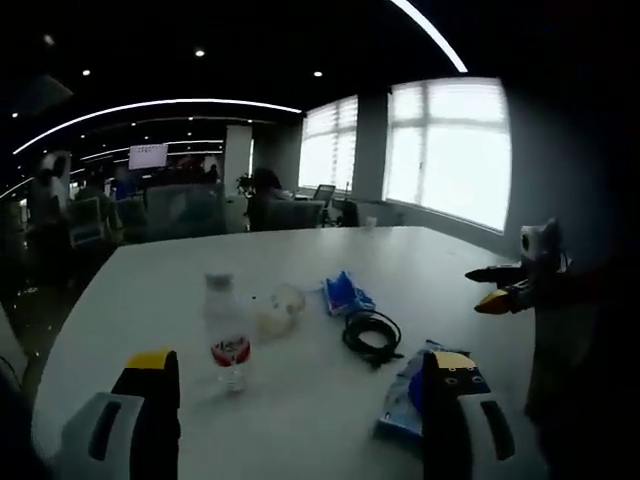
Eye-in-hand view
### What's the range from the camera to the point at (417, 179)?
around 250.2 cm

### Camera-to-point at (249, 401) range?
around 22.9 cm

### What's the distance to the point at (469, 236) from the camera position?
around 186.7 cm

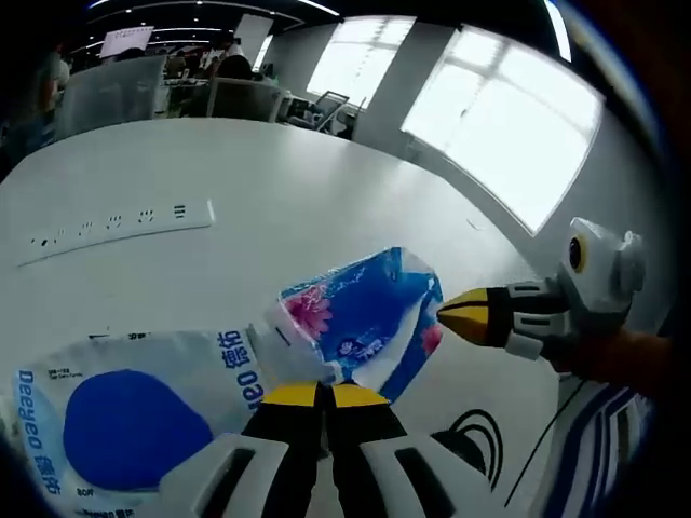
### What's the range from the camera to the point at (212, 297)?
around 17.1 cm

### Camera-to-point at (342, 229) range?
around 31.1 cm

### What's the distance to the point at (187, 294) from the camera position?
around 16.3 cm

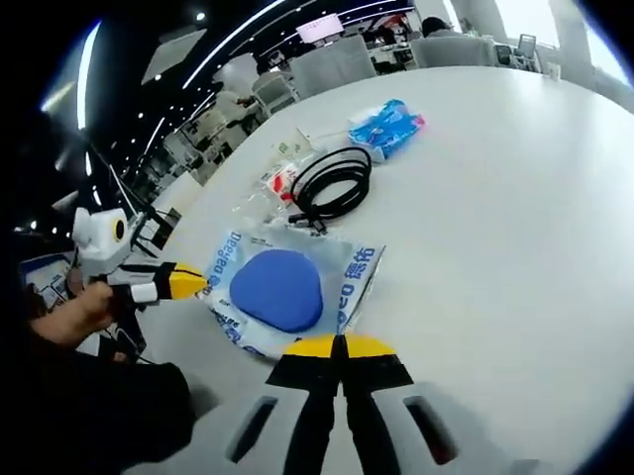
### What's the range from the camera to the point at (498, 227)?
around 15.7 cm

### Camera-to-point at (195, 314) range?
around 26.4 cm

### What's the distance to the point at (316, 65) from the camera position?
around 86.9 cm

